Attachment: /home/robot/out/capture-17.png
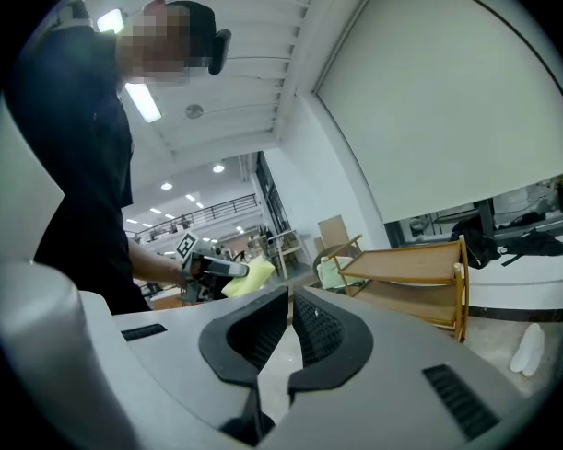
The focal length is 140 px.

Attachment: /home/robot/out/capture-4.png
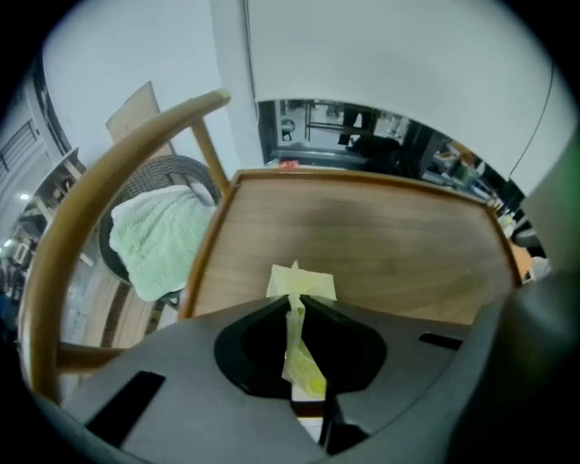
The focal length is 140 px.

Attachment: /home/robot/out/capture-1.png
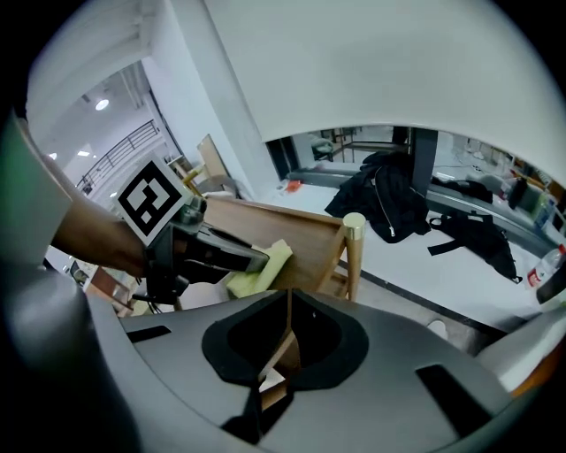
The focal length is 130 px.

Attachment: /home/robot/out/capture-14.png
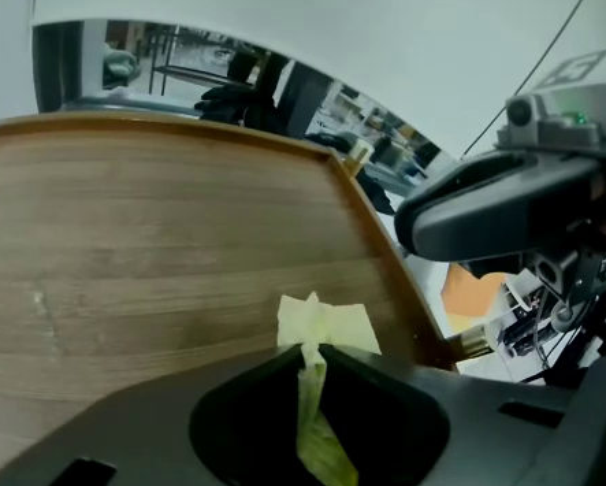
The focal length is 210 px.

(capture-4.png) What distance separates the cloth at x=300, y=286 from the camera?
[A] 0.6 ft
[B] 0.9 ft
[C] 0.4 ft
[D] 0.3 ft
C
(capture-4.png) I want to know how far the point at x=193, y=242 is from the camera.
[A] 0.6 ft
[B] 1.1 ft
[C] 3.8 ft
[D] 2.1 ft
B
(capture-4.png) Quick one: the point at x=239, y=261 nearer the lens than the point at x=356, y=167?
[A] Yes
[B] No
A
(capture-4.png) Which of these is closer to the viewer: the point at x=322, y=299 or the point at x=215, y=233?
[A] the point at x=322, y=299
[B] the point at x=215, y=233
A
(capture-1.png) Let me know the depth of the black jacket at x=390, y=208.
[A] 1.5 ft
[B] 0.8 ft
A
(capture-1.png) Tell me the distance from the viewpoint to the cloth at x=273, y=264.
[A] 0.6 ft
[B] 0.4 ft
A
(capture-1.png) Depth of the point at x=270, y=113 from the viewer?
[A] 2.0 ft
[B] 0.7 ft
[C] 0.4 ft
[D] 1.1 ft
A
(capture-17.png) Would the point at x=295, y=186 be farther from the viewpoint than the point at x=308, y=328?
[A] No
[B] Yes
B
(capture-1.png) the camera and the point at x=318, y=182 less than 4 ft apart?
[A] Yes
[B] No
A
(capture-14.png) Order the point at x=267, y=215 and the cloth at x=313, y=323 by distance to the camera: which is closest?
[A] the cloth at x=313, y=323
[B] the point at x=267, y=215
A
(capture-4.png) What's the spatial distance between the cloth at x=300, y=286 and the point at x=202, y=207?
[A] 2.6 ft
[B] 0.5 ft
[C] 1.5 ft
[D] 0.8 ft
C
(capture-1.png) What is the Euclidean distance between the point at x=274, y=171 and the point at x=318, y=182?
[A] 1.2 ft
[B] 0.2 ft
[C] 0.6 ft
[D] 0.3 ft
A
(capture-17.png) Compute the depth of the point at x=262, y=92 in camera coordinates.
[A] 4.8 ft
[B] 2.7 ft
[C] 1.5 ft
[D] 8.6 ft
A
